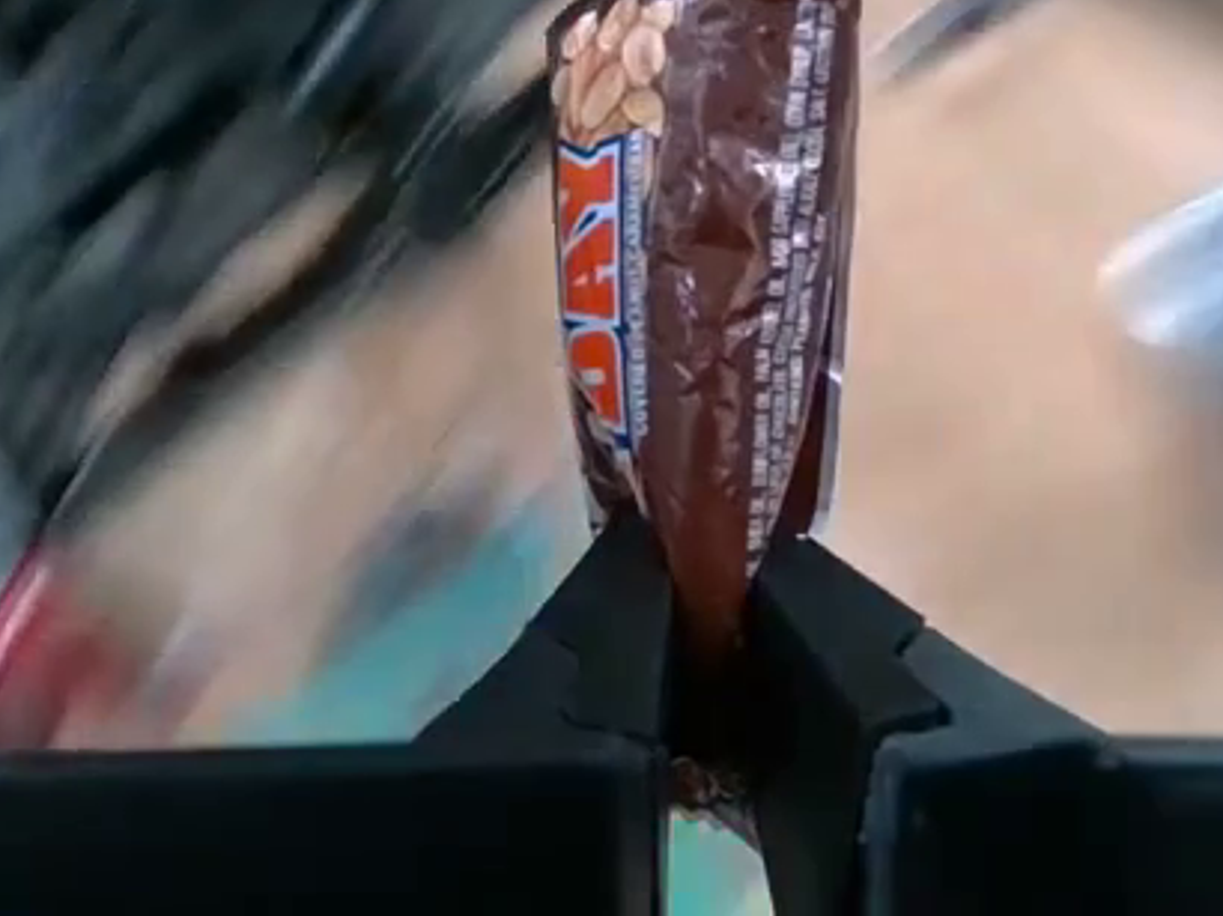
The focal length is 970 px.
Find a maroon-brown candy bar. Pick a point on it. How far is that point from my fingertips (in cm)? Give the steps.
Where the fingertips would meet: pixel (715, 543), depth ≈ 10.9 cm
Maroon-brown candy bar: pixel (705, 55), depth ≈ 8.6 cm
Forward = object depth − fingertip depth = 8.6 − 10.9 = -2.3 cm
Right of the fingertips ≈ -0.3 cm
Down from the fingertips ≈ -4.7 cm
Total distance = √(forward² + right² + down²) = √((-2.3)² + (-0.3)² + (-4.7)²) = 5.2 cm
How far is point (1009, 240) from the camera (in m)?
0.401
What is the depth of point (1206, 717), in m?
0.273
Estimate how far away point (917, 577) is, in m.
0.342
